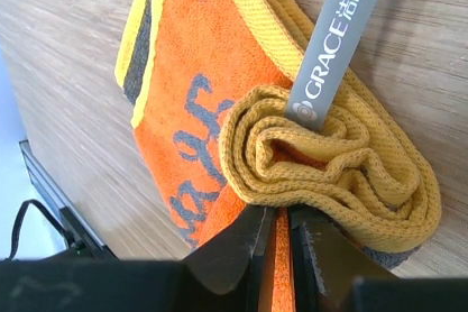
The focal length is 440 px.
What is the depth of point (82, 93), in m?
0.36
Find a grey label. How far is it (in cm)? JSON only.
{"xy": [339, 18], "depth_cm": 11.1}
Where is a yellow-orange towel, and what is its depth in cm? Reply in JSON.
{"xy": [210, 91], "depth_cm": 17.1}
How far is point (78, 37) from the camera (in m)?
0.32
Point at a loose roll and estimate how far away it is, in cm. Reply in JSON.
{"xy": [333, 164], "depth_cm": 11.9}
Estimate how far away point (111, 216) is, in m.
0.41
